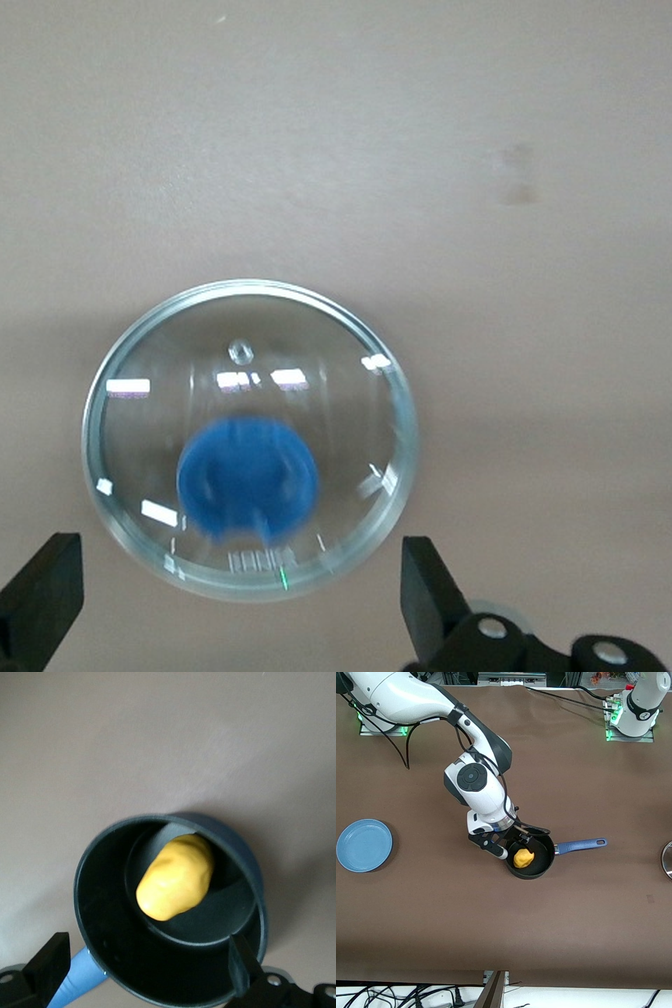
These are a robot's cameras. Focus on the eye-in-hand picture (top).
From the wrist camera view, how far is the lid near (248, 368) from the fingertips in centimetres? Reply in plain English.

My estimate: 12.9 centimeters.

